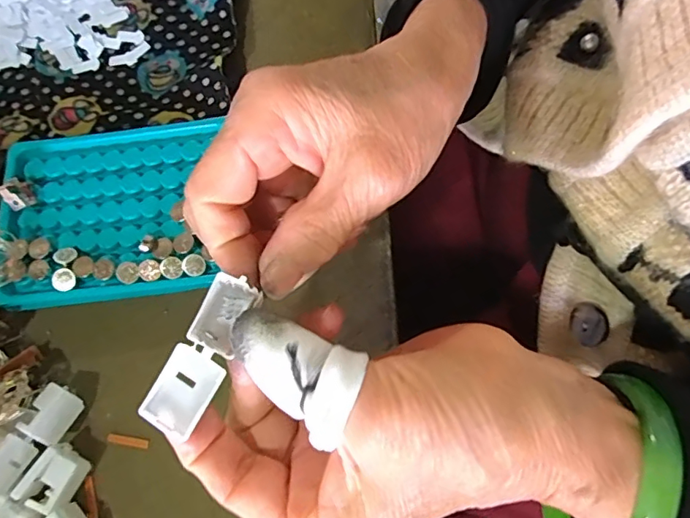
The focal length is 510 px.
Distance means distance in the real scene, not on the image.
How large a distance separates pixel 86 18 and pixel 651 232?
1.151 feet

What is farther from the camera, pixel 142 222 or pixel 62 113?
pixel 62 113

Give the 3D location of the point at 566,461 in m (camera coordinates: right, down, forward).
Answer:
(0.068, 0.062, 0.157)

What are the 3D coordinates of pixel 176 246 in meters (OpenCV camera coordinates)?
(-0.088, -0.006, 0.265)

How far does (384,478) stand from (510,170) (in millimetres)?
216

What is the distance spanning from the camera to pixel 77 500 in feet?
0.823

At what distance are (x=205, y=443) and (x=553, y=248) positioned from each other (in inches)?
7.93

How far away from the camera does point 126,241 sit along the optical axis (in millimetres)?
275

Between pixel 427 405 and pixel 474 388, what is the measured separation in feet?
0.055

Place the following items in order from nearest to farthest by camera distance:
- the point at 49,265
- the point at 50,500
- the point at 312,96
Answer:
the point at 312,96 < the point at 50,500 < the point at 49,265

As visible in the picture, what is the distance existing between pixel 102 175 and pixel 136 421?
137 millimetres

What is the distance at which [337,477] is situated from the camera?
162mm

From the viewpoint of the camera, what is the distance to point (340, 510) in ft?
0.520

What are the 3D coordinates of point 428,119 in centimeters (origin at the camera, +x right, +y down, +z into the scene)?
(2.9, -4.9, 18.0)

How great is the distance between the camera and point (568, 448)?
0.158 metres

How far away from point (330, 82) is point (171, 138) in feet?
0.498

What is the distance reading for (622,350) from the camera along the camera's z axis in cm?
25.2

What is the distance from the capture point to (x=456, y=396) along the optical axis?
14.9 cm

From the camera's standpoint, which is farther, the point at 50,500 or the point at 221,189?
the point at 50,500

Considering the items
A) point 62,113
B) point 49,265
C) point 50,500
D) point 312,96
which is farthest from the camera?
point 62,113

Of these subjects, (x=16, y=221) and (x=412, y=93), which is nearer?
(x=412, y=93)

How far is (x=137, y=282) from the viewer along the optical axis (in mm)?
264

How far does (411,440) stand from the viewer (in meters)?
0.145
